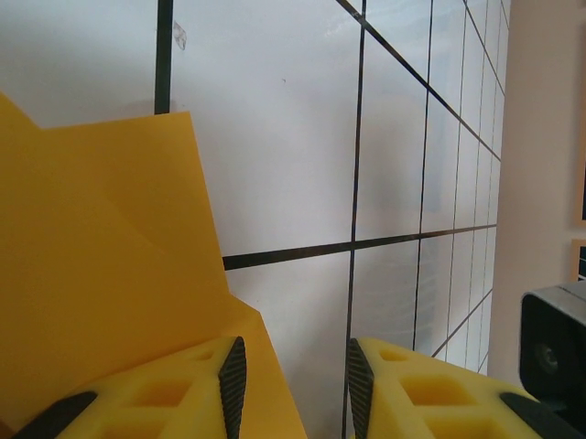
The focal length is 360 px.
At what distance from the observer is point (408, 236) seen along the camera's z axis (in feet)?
0.741

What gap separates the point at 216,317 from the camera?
0.317 feet

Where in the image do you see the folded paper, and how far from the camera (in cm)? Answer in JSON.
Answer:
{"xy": [110, 265], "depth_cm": 7.4}

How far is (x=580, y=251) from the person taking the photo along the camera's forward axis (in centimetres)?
56.1

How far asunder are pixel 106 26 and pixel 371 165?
12.9 centimetres

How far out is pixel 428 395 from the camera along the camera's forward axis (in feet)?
0.237

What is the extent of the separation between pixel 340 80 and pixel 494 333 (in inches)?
24.90

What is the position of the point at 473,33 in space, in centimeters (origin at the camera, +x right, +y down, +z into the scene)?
(17.7, -18.3, 34.9)

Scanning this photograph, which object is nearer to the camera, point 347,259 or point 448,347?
point 347,259

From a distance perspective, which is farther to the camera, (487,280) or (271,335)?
(487,280)

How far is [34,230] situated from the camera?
62 millimetres

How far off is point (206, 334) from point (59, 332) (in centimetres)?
3.6

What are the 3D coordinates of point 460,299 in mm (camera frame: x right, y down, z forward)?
(171, 79, 365)

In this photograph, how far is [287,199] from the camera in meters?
0.123

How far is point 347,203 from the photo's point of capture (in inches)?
6.21

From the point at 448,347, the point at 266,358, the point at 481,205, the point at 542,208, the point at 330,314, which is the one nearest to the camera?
the point at 266,358

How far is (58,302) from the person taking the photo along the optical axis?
66 millimetres

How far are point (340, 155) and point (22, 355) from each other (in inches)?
4.78
